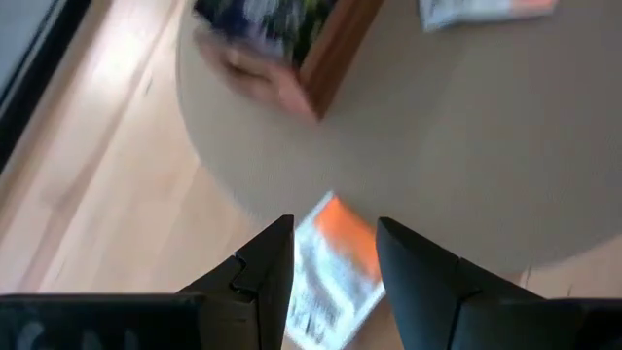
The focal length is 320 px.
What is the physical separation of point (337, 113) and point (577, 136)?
0.485 feet

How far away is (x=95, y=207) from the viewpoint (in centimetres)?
25.2

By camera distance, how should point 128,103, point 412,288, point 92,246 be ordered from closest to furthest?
point 412,288 < point 92,246 < point 128,103

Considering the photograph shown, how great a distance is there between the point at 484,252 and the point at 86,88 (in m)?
0.346

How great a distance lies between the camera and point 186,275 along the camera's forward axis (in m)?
0.222

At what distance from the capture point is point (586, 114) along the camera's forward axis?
188mm

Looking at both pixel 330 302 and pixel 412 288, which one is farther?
pixel 330 302

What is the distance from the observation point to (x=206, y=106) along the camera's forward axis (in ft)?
0.823

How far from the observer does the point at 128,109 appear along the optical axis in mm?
269

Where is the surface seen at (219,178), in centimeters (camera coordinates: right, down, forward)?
(-6.8, 0.3, 23.3)

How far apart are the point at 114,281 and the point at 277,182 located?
144 mm

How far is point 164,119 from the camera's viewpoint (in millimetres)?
257

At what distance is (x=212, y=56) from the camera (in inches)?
7.81

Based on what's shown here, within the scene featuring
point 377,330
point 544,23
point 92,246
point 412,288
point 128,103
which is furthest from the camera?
point 128,103

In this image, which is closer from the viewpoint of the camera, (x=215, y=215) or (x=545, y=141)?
(x=545, y=141)

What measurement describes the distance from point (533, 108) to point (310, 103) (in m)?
0.141

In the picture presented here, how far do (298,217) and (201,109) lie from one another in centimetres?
11.9

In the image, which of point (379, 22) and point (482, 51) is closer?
point (482, 51)

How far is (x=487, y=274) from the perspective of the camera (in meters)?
0.067

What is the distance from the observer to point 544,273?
0.174 meters

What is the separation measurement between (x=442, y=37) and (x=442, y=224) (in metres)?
0.130

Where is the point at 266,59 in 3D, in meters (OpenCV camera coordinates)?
(-0.025, -0.063, 0.173)

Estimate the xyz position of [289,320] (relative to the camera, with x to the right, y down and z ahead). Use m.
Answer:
(-0.013, 0.090, 0.193)
